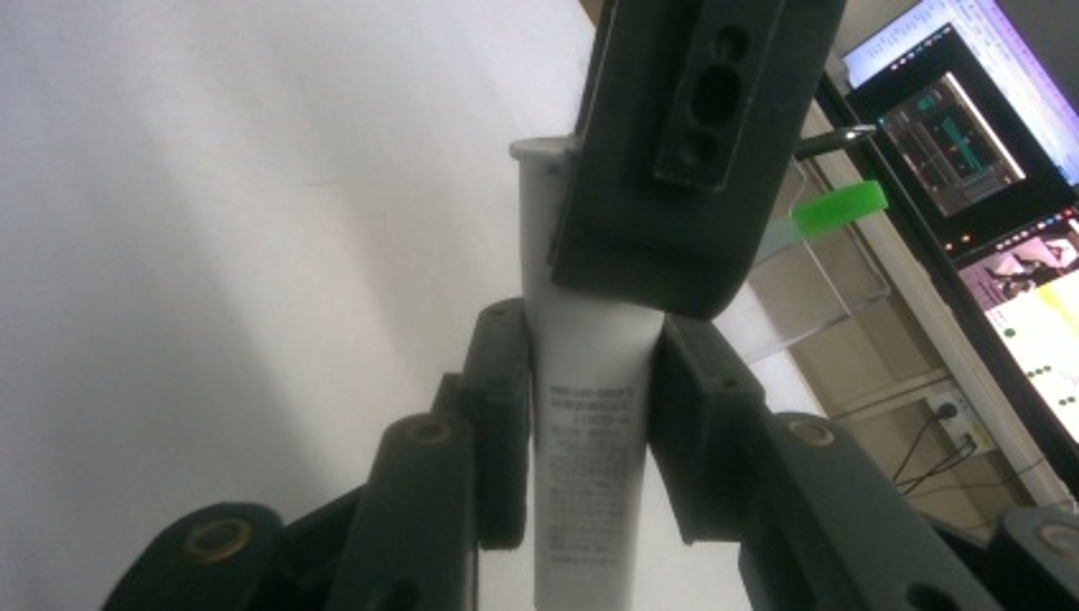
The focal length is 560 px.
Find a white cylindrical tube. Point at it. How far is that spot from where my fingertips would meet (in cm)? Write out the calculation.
Where the fingertips would meet: at (582, 338), depth ≈ 11.2 cm
White cylindrical tube: at (594, 334), depth ≈ 7.9 cm
Ahead = object depth − fingertip depth = 7.9 − 11.2 = -3.3 cm
Right of the fingertips ≈ -0.1 cm
Down from the fingertips ≈ -0.2 cm
Total distance = √(ahead² + right² + down²) = √((-3.3)² + (-0.1)² + (-0.2)²) = 3.3 cm
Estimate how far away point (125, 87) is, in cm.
14.3
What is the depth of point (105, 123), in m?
0.135
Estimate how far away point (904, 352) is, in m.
1.450
